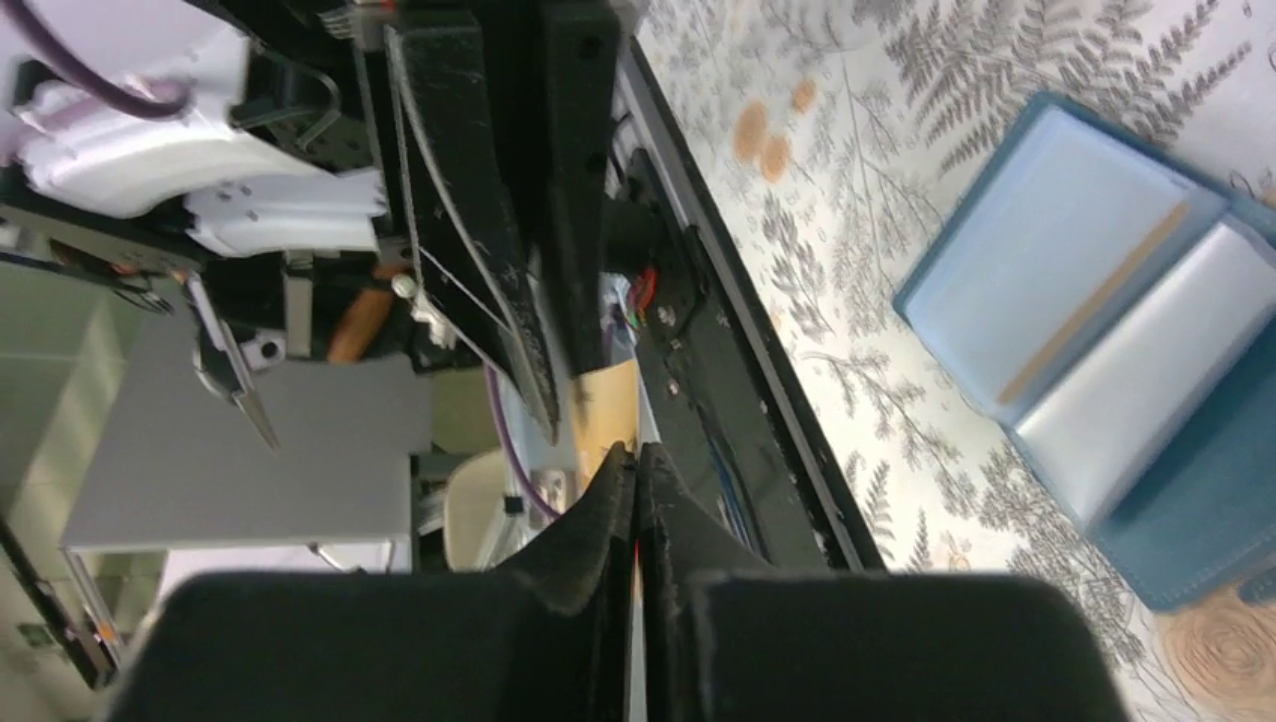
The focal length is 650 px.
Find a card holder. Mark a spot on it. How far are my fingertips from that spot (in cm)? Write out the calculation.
Where the fingertips would meet: at (640, 448), depth ≈ 14.9 cm
Card holder: at (1100, 424), depth ≈ 21.0 cm
Forward = object depth - fingertip depth = 21.0 - 14.9 = 6.1 cm
Right of the fingertips ≈ 14.9 cm
Down from the fingertips ≈ 0.0 cm
Total distance = sqrt(forward^2 + right^2 + down^2) = sqrt(6.1^2 + 14.9^2 + 0.0^2) = 16.1 cm
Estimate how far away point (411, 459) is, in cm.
242.3
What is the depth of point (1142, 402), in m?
0.20
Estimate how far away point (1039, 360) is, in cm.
22.9
